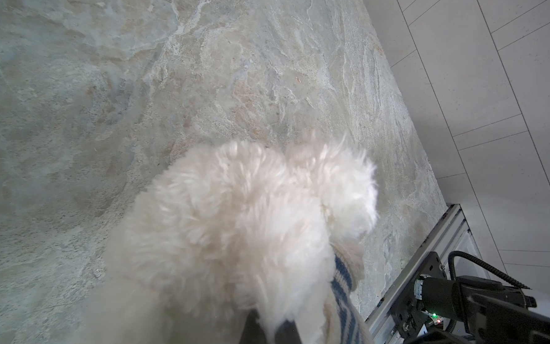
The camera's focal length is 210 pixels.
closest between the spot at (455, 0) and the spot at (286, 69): the spot at (286, 69)
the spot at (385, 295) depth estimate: 38.5cm
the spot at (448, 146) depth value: 58.5cm
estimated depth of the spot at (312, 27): 44.6cm
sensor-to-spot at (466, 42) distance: 50.7cm
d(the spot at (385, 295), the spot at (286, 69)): 43.1cm
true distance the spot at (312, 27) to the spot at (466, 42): 36.7cm
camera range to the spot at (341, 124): 42.4cm
